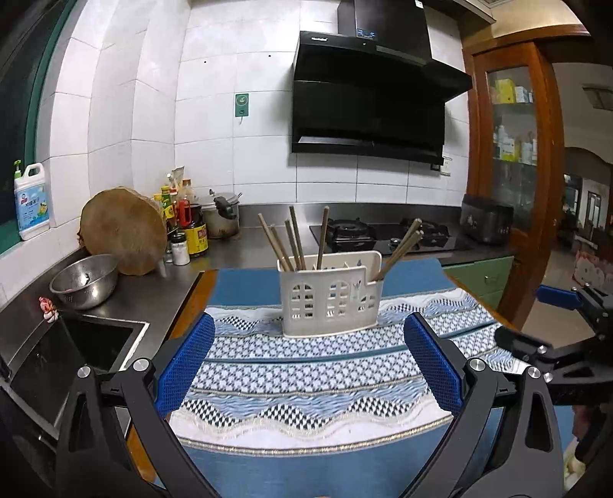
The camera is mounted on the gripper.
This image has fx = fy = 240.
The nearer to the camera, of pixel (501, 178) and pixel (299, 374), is pixel (299, 374).
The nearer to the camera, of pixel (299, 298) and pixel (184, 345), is pixel (184, 345).
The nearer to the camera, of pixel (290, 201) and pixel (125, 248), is pixel (125, 248).
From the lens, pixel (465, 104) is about 113.1 cm away.
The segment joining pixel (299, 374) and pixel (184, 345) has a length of 31.2 cm.
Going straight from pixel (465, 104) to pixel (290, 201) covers 139.2 cm.
